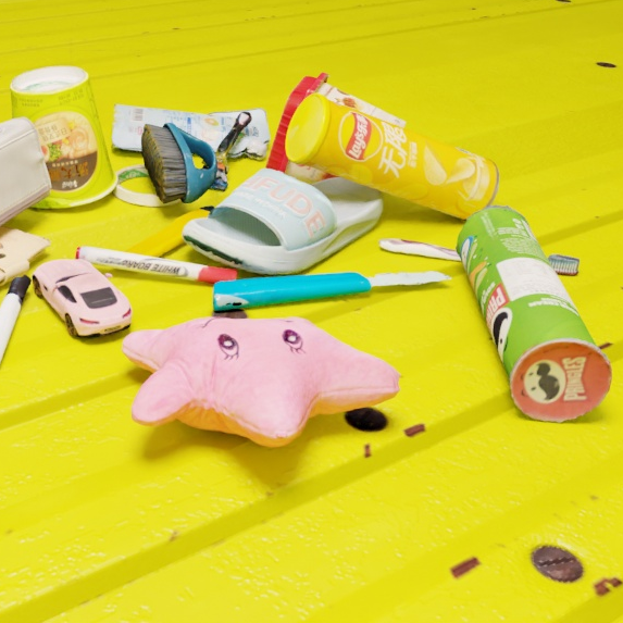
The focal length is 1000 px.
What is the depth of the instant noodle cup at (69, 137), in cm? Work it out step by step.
Opposite edges: (45, 66), (81, 206)
Actual span across the line of sight ≈ 14.9 cm
Span in pixels = √((81 − 45)² + (206 − 66)²) = 145 px
Distance = focal length × actual span ÷ span in pixels = 1000 × 14.9 ÷ 145 = 102.8 cm
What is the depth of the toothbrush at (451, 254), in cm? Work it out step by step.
Opposite edges: (379, 240), (579, 267)
Actual span across the line of sight ≈ 19.3 cm
Span in pixels = √((579 − 379)² + (267 − 240)²) = 202 px
Distance = focal length × actual span ÷ span in pixels = 1000 × 19.3 ÷ 202 = 95.5 cm
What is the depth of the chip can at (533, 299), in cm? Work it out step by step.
Opposite edges: (468, 217), (584, 416)
Actual span across the line of sight ≈ 18.9 cm
Span in pixels = √((584 − 468)² + (416 − 217)²) = 230 px
Distance = focal length × actual span ÷ span in pixels = 1000 × 18.9 ÷ 230 = 82.2 cm
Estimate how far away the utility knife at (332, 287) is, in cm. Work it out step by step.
Opposite edges: (213, 296), (440, 272)
Actual span across the line of sight ≈ 20.2 cm
Span in pixels = √((440 − 213)² + (296 − 272)²) = 228 px
Distance = focal length × actual span ÷ span in pixels = 1000 × 20.2 ÷ 228 = 88.6 cm
